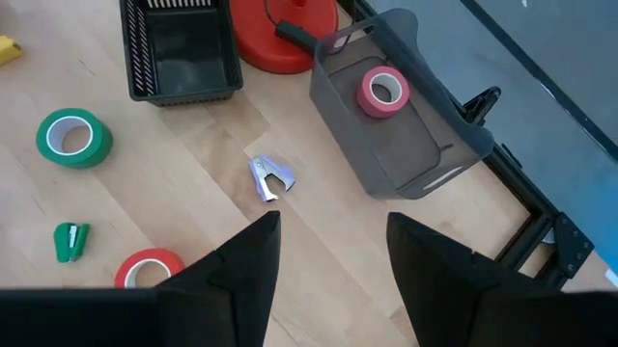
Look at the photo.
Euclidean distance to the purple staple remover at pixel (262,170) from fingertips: 0.259 m
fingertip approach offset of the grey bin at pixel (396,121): 0.320 m
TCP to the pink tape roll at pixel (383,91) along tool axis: 0.329 m
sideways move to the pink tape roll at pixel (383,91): 0.089 m right
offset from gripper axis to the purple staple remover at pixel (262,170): 0.064 m left; 0.069 m down
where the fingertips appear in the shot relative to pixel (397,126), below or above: below
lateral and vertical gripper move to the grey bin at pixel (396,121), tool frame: 0.106 m right; 0.029 m down
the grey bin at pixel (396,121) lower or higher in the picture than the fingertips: higher
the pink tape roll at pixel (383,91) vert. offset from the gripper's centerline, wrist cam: 0.011 m up
